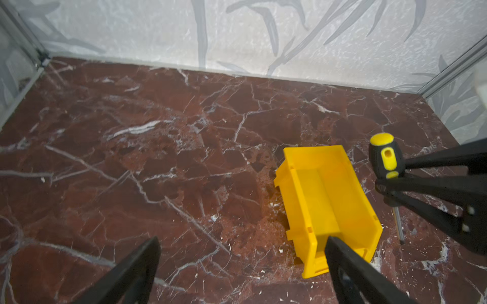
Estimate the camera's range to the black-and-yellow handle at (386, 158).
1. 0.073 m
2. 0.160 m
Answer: 2
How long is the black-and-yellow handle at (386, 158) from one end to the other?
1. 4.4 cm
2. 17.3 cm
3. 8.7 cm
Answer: 1
